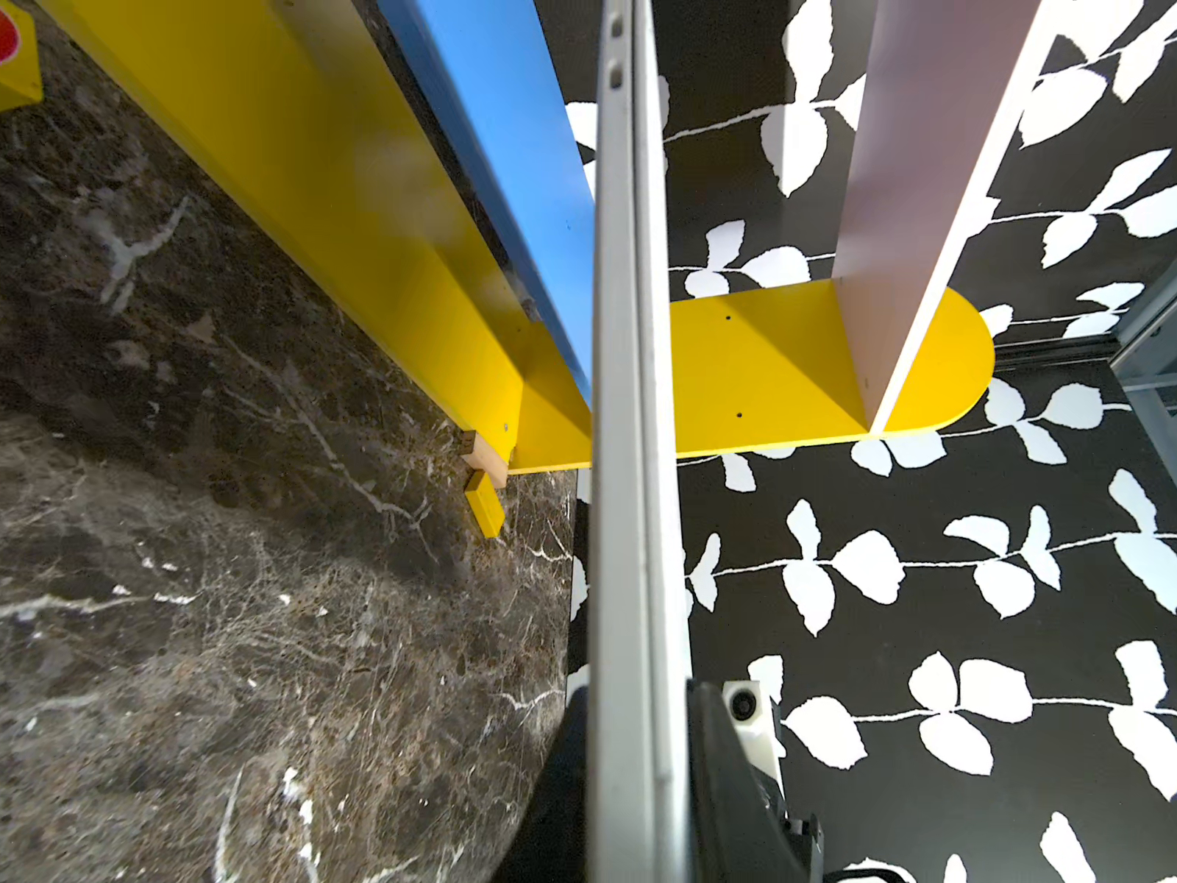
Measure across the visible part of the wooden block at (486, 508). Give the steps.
True span ≈ 6.4 cm
Endpoints: (472, 475), (498, 534)
Span in pixels = √((498 − 472)² + (534 − 475)²) = 64 px
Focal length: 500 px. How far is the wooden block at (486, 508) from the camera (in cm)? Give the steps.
Depth = focal length × true span ÷ span in pixels = 500 × 6.4 ÷ 64 = 50.0 cm
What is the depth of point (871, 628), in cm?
74.9
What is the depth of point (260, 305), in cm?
28.0
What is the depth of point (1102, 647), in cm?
68.6
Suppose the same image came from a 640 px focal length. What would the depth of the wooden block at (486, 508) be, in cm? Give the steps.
Depth = focal length × true span ÷ span in pixels = 640 × 6.4 ÷ 64 = 64.0 cm
